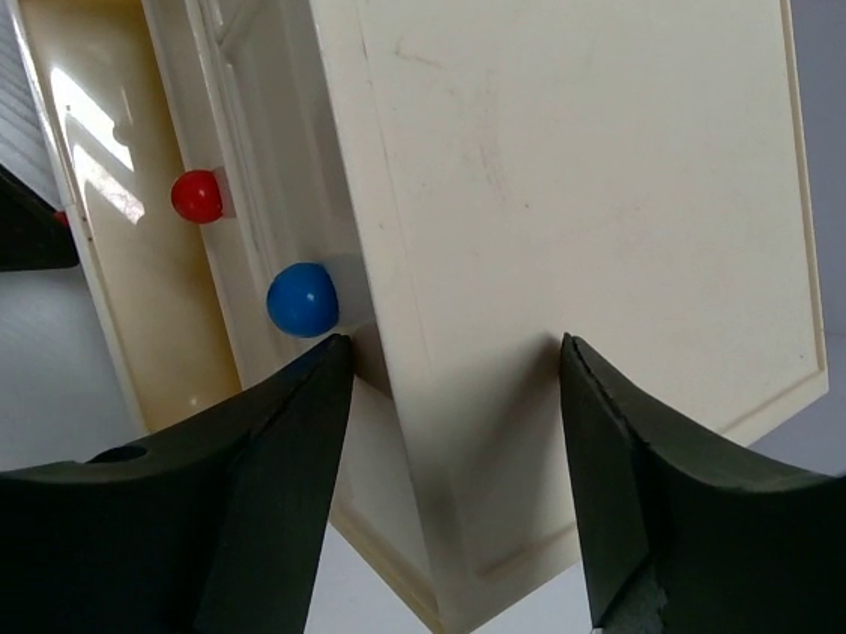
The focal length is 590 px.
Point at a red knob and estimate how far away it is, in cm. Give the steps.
Position in the image: (196, 194)
Endpoints: (197, 170), (197, 223)
Size in the image = 223 - 170 = 53 px
True size ≈ 1.8 cm
Distance = focal length × true size / size in the image = 590 × 1.8 / 53 = 20.0 cm
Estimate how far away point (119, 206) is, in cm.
29.2
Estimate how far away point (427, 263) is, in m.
0.125
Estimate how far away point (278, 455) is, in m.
0.092
